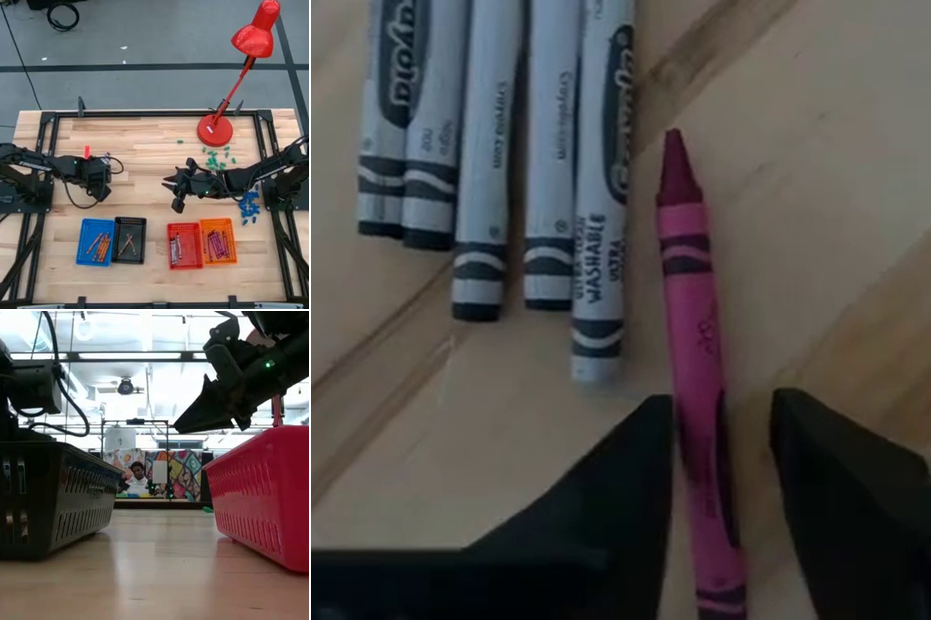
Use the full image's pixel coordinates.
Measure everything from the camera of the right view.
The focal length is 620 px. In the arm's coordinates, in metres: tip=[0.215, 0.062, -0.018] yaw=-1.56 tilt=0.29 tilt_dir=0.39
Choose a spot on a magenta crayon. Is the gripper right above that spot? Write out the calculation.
Magenta crayon: at (689, 293)
Spot straight below the gripper: (734, 423)
Error right in the picture ≈ -0.008 m
Error up in the picture ≈ 0.023 m
Picture right, in the arm's axes = (cos(yaw), sin(yaw)) = (cos(-1.56), sin(-1.56)) = (0.011, -1.000)
Picture up, in the arm's axes = (-sin(yaw), cos(yaw)) = (1.000, 0.011)
Move = error right × picture right + error up × picture up = -0.008 × (0.011, -1.000) + 0.023 × (1.000, 0.011) = (0.023, 0.008) m
Goal = tip + move = (0.215, 0.062) + (0.023, 0.008) = (0.238, 0.070) m
Distance to move = √(0.023² + 0.008²) = 0.024 m
Lined up (within 0.02 m)? 0.024 ≥ 0.02, so no
